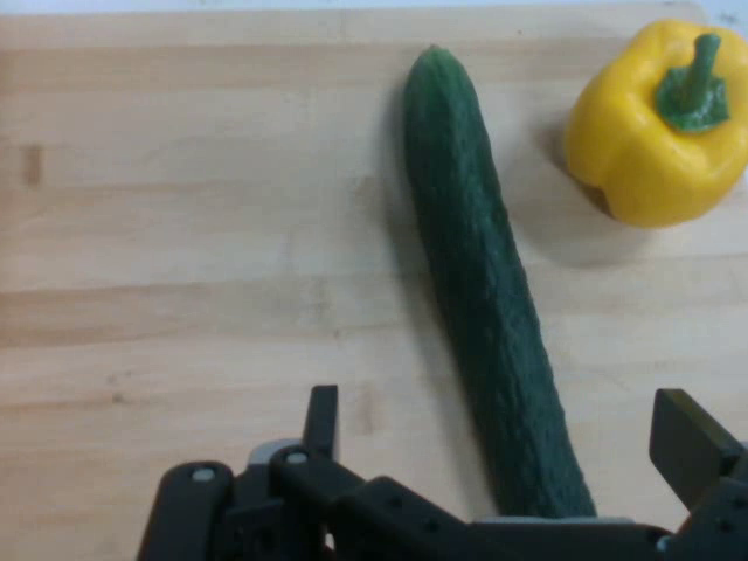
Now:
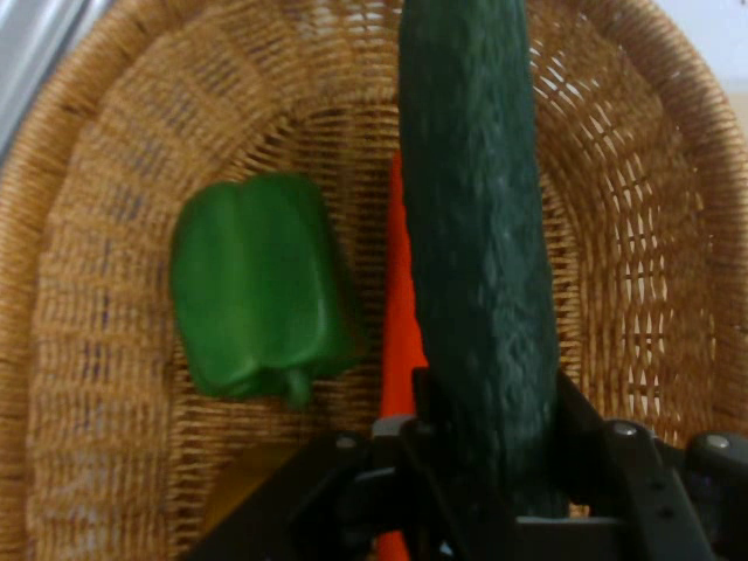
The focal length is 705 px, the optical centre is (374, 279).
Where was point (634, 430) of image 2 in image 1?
on the gripper
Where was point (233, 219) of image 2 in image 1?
out of view
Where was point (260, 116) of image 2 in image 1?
out of view
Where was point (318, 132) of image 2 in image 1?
out of view
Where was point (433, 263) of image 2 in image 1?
moved
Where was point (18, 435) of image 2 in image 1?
out of view
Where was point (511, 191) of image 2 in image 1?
moved
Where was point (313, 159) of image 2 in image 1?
out of view
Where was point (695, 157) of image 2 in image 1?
out of view
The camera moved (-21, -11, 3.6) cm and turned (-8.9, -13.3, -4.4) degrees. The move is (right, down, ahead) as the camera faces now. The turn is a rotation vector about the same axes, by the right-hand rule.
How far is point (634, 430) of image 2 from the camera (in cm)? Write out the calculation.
Same point in image 1: it moves with the camera, so can't triangulate
Depth ≈ 13.1 cm
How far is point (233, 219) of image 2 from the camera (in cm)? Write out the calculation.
Same point in image 1: out of view, so can't triangulate
Depth ≈ 27.3 cm
